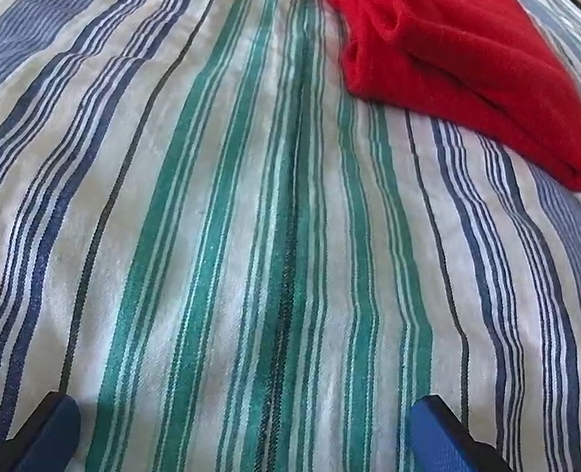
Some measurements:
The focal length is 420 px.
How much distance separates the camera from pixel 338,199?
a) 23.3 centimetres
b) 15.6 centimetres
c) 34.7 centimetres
b
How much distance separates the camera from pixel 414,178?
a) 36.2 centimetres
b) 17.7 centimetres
b
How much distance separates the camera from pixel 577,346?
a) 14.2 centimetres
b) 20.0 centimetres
a
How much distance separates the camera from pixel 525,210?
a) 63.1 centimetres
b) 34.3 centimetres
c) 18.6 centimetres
c
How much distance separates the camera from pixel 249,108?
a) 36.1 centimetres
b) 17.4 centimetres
b
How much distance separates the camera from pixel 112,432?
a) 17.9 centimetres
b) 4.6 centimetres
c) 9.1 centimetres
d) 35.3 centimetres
c
